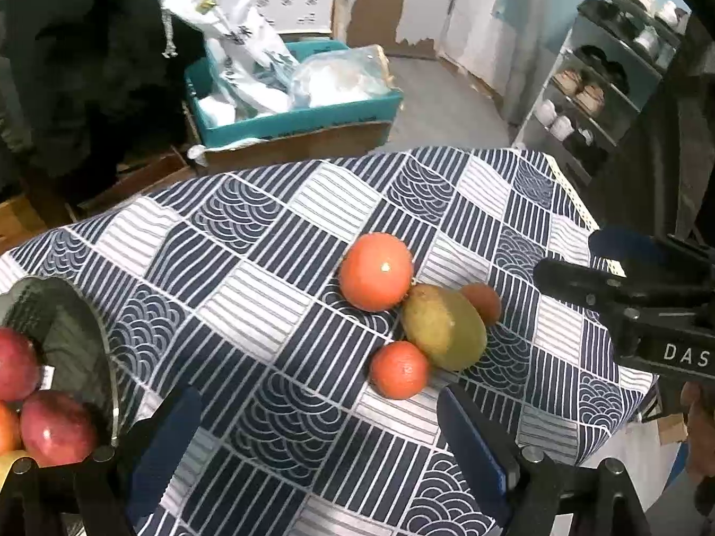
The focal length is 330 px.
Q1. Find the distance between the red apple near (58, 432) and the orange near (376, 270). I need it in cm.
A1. ~26.8 centimeters

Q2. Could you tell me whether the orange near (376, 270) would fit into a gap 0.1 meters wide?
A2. yes

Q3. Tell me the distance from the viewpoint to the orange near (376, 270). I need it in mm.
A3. 244 millimeters.

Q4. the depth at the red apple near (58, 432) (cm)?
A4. 15.9 centimeters or so.

